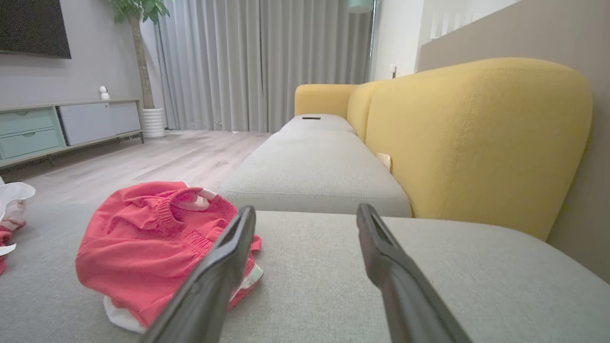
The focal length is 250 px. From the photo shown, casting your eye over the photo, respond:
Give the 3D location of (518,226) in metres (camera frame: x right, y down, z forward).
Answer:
(0.513, 0.132, 0.584)

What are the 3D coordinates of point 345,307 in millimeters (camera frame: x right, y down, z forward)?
(41, 139, 246)

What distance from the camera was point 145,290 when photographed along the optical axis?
21.3cm

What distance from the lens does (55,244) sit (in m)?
0.341

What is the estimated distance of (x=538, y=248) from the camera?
38.6 centimetres

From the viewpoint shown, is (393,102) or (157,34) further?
(157,34)

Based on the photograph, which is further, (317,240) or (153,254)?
(317,240)

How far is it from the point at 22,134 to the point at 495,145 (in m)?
2.640

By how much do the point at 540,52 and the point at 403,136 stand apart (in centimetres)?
42.6

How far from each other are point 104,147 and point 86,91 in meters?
0.584

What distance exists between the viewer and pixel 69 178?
1747 millimetres

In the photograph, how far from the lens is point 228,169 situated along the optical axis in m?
2.011

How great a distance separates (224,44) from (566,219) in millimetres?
4001

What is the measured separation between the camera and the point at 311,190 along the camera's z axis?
679 millimetres

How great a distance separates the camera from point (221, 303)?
0.225 feet

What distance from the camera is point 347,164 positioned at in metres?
0.858

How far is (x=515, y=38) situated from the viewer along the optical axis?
0.812 meters

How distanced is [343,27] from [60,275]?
3871 millimetres

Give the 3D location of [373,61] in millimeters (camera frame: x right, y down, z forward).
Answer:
(863, -1393, 3302)

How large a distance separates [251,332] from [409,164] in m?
0.696

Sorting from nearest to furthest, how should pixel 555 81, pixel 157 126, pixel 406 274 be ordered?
1. pixel 406 274
2. pixel 555 81
3. pixel 157 126

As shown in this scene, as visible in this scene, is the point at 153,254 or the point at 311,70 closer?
the point at 153,254

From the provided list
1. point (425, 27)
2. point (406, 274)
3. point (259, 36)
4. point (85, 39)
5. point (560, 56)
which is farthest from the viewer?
point (259, 36)
